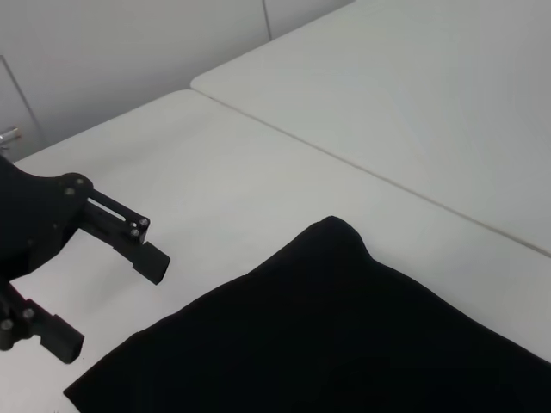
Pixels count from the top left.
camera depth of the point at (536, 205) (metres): 0.426
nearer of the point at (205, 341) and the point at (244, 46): point at (205, 341)
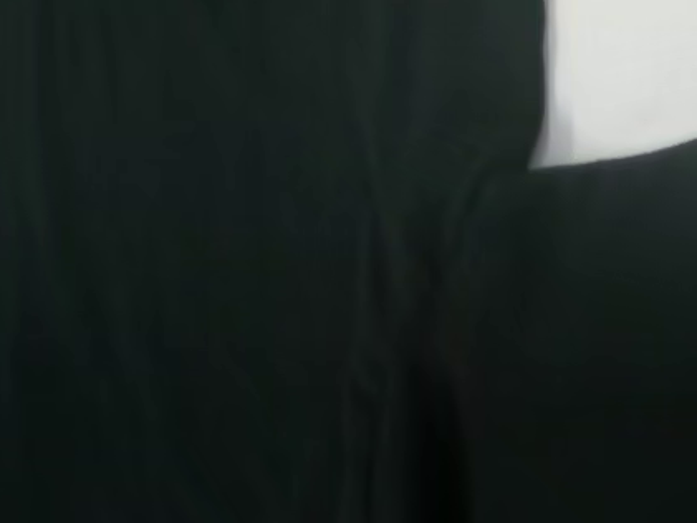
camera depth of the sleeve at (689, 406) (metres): 0.217
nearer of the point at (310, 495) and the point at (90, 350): point at (310, 495)
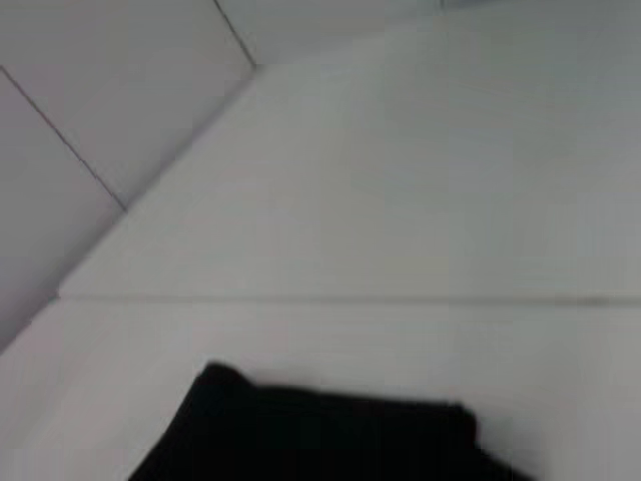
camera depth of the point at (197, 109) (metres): 1.052
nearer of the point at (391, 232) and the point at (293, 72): point at (391, 232)
